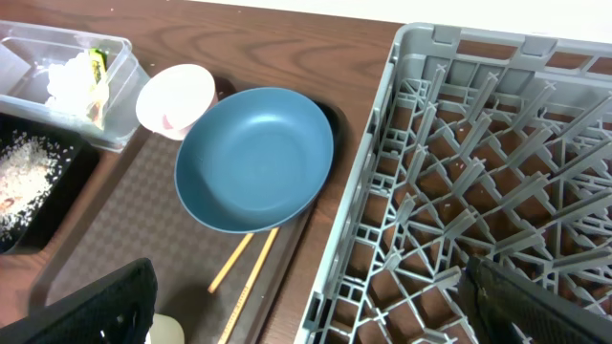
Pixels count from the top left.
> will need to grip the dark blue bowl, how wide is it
Around 20.4 cm.
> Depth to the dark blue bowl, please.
Around 43.0 cm.
